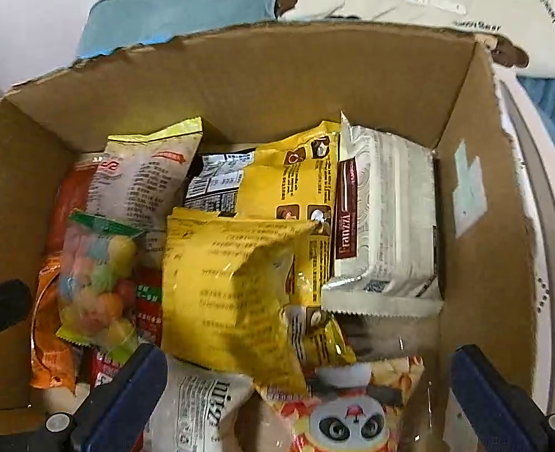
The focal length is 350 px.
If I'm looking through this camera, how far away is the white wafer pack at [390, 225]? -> ~172 mm.
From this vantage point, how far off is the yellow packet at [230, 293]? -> ~137 mm.
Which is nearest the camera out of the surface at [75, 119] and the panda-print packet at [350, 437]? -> The panda-print packet at [350, 437].
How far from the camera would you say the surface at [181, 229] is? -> ~168 mm.
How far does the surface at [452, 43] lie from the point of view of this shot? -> ~140 mm.
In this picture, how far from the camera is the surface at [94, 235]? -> ~205 mm.
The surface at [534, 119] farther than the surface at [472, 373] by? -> ~165 mm.
